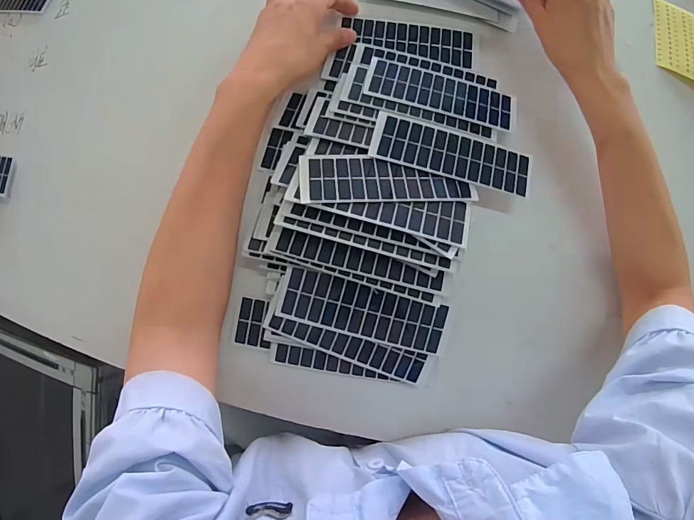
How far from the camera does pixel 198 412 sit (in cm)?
24.8

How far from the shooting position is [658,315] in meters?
0.274

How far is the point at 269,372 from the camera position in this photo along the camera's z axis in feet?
1.157

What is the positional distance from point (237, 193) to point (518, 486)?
265 millimetres

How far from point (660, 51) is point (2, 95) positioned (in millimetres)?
762

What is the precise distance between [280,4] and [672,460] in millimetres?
406

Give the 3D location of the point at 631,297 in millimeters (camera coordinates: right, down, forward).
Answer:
(246, 36, 321)

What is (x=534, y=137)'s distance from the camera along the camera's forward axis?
0.353m

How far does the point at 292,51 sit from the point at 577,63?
0.729ft

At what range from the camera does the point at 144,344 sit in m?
0.284

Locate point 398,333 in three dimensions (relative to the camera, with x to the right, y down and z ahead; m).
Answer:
(0.040, 0.057, 0.338)

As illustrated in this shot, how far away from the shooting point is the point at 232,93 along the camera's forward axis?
291 millimetres

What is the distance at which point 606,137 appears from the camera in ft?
0.962

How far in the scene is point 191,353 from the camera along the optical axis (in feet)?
0.971

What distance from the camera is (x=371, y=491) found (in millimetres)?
221

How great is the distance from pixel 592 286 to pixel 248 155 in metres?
0.320

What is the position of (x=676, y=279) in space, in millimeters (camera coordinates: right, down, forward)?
(276, 20, 291)
